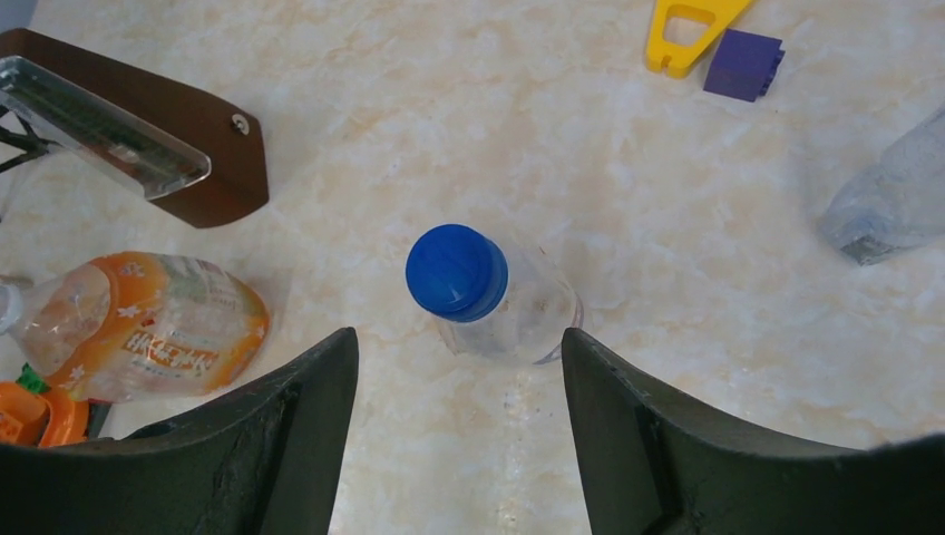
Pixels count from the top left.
the purple block breadth:
4.2 cm
farther one between the bottle located at <146, 326> and the white cap:
the bottle
the purple block located at <749, 55>–the white cap located at <11, 295> distance:
50.1 cm
